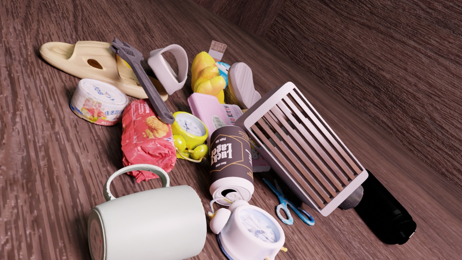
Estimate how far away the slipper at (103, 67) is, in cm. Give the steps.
Opposite edges: (39, 48), (168, 94)
True size across the view ≈ 28.2 cm
Size in the image = √((168 - 39)² + (94 - 48)²) = 137 px
Focal length ≈ 330 px
Depth = focal length × true size / size in the image = 330 × 28.2 / 137 = 67.9 cm
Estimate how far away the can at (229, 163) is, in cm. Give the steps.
Opposite edges: (232, 125), (231, 201)
True size across the view ≈ 12.8 cm
Size in the image = √((232 - 231)² + (201 - 125)²) = 76 px
Depth = focal length × true size / size in the image = 330 × 12.8 / 76 = 55.6 cm
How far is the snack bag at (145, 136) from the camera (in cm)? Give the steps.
Opposite edges: (137, 99), (153, 178)
True size across the view ≈ 12.7 cm
Size in the image = √((153 - 137)² + (178 - 99)²) = 81 px
Depth = focal length × true size / size in the image = 330 × 12.7 / 81 = 51.7 cm
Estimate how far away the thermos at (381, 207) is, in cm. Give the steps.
Opposite edges: (361, 184), (410, 237)
True size across the view ≈ 17.3 cm
Size in the image = √((410 - 361)² + (237 - 184)²) = 72 px
Depth = focal length × true size / size in the image = 330 × 17.3 / 72 = 79.3 cm
